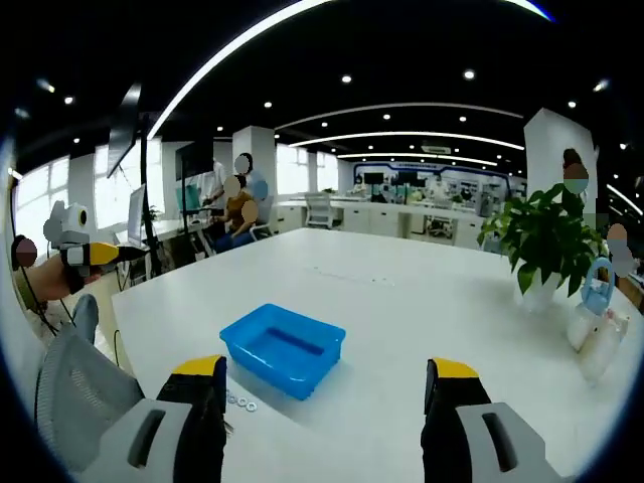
Q: Distance of pixel (417, 177) from the lens?
A: About 493.4 centimetres.
Q: Looking at this photo, what's the depth of pixel (397, 408)?
A: About 21.5 centimetres.
Q: As seen in the photo, which lies farther from the camera: pixel (209, 363) or pixel (405, 320)?
A: Pixel (405, 320).
Q: please estimate depth for pixel (159, 168)
A: About 298.3 centimetres.
Q: Could you check if pixel (293, 124) is closer to the camera than 600 centimetres? True or false?
A: True.
Q: what is distance between pixel (417, 177) and pixel (159, 168)
A: About 604.9 centimetres.
Q: Tell me the distance from the viewpoint to pixel (440, 276).
A: About 61.0 centimetres.
